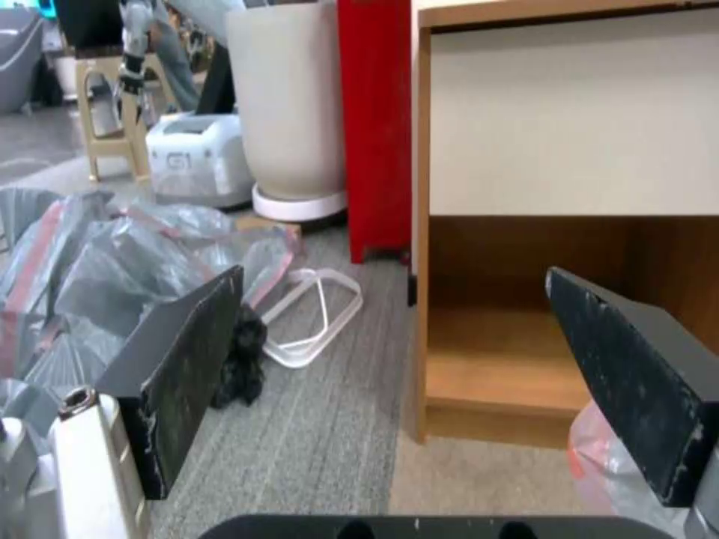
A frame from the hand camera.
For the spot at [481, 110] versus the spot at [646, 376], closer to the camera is the spot at [646, 376].
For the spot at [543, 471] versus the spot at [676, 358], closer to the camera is the spot at [676, 358].
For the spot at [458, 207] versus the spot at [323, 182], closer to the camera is the spot at [458, 207].
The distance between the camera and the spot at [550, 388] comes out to 51.9 cm.
